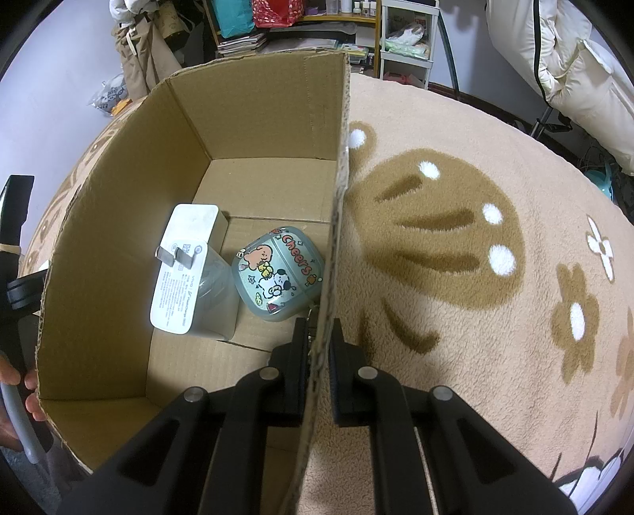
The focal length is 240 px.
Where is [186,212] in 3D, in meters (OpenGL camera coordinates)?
(-0.101, 0.040, -0.170)

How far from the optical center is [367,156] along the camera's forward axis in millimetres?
214

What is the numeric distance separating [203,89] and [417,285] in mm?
221

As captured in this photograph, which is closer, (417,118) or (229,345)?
(229,345)

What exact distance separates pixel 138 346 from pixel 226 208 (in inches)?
5.43

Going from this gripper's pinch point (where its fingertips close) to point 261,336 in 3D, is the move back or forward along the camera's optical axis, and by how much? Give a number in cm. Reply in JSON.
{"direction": "forward", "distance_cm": 2.9}

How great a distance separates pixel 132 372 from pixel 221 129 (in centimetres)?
21.8

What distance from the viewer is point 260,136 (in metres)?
0.191

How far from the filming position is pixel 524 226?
170mm

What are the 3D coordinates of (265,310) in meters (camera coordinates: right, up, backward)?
(-0.030, -0.028, -0.143)

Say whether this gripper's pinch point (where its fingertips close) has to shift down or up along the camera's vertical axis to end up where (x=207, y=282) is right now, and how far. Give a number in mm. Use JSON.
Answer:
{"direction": "up", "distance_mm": 27}

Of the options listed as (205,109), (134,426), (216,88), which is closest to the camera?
(134,426)

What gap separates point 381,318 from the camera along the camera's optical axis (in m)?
0.156

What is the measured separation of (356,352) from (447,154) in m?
0.228

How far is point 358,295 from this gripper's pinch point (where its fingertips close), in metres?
0.047

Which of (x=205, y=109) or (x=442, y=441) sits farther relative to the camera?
(x=205, y=109)

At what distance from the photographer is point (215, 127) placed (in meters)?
0.181

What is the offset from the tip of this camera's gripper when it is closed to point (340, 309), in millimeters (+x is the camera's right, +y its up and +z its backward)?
(15, 6, -32)

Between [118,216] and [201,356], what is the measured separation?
0.115 metres

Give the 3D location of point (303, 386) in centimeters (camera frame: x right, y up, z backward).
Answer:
(-0.4, -4.0, -7.3)

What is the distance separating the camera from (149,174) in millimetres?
145

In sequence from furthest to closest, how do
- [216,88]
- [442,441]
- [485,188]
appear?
[485,188] → [216,88] → [442,441]

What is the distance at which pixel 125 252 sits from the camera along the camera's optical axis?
13.4 cm

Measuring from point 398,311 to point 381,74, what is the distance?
977 mm

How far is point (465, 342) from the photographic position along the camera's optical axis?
14.3 centimetres

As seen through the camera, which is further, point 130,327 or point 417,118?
point 417,118

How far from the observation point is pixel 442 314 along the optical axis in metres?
0.153
